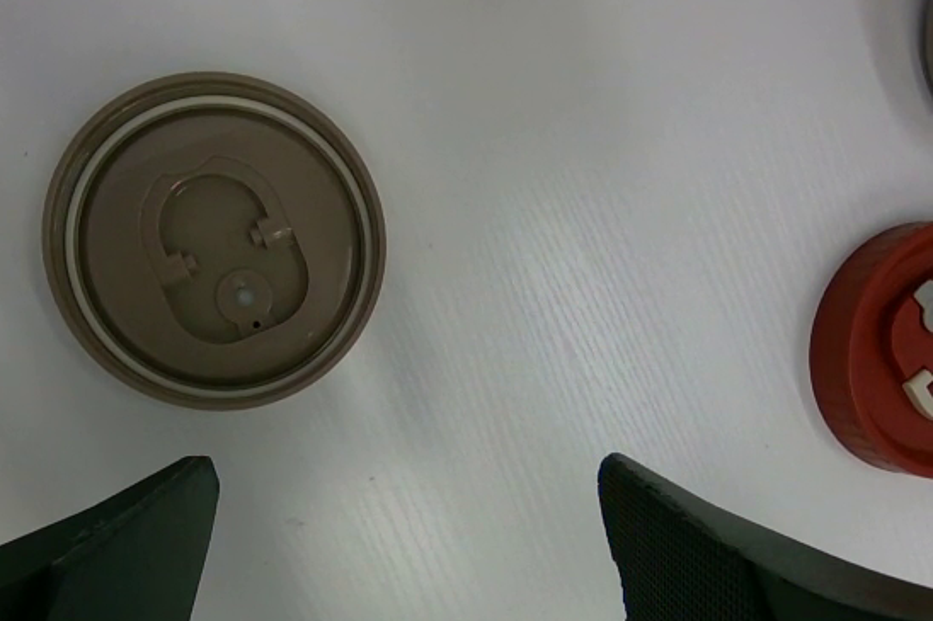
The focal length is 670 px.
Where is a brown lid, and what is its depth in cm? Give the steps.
Pixel: (215, 223)
Opposite edges: (45, 240), (383, 240)
Apparent size = 383 - 45 = 338 px
Actual size: about 11.8 cm
Distance from the camera = focal length * actual size / apparent size = 670 * 11.8 / 338 = 23.4 cm
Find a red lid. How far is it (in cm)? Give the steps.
Pixel: (870, 356)
Opposite edges: (871, 239), (871, 463)
Apparent size = 463 - 239 = 224 px
Actual size: about 9.9 cm
Distance from the camera = focal length * actual size / apparent size = 670 * 9.9 / 224 = 29.6 cm
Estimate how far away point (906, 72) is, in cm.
28.8
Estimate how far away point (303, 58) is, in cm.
24.5
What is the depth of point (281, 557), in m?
0.260
